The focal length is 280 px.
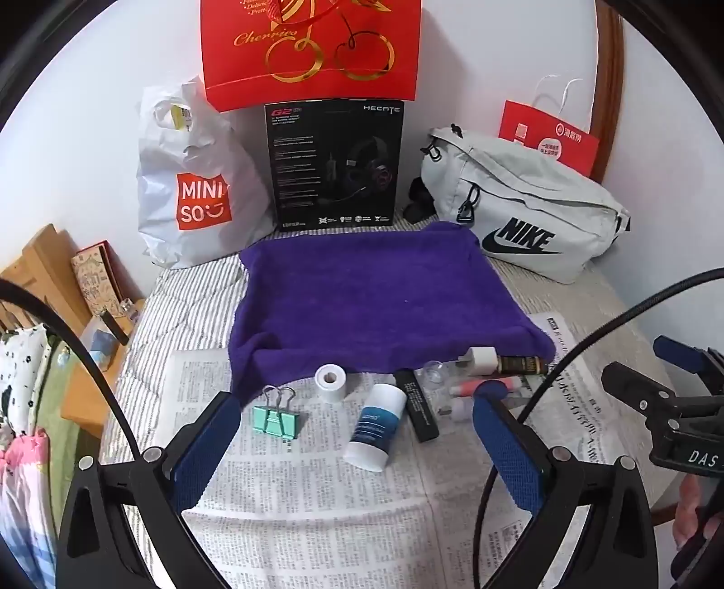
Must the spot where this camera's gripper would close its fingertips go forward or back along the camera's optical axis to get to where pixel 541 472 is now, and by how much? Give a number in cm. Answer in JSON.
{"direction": "back", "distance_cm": 7.4}

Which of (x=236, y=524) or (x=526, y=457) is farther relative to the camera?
(x=236, y=524)

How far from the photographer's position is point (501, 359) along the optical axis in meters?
0.29

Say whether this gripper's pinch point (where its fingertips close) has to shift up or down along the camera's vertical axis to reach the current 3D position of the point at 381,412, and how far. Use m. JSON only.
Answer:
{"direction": "down", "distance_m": 0.048}

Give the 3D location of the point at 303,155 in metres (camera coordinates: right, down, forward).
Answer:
(-0.084, -0.246, 0.373)

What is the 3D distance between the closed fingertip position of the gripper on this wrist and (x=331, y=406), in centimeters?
14.8

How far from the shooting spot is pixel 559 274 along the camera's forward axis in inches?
15.42

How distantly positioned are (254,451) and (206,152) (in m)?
0.34

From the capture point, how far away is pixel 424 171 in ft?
1.49

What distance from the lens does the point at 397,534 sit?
0.571 ft

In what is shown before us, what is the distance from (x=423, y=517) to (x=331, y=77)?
1.684 ft

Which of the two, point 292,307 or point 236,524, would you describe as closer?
point 236,524

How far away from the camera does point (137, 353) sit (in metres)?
0.29

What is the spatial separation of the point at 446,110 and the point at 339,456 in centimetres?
58.2

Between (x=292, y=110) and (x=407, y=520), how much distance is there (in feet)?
1.65

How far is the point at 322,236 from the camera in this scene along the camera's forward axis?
1.309ft

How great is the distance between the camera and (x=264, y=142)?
377 millimetres

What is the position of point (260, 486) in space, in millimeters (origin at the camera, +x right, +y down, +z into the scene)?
(-87, 154, 203)

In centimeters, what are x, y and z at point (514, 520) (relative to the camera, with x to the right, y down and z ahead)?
(14.5, 18.9, 17.1)

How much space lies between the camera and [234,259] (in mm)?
425

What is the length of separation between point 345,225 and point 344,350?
29.3 cm

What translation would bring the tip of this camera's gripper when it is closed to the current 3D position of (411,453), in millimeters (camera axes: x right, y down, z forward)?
(50, 93, 100)

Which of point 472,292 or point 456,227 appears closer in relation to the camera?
point 472,292

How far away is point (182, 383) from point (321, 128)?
15.47 inches

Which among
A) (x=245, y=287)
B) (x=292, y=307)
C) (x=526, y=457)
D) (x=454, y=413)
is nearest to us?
(x=526, y=457)

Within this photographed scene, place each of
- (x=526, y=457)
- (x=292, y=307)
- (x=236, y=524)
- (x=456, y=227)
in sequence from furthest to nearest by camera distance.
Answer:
1. (x=456, y=227)
2. (x=292, y=307)
3. (x=236, y=524)
4. (x=526, y=457)

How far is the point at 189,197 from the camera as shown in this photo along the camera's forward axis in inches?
12.40
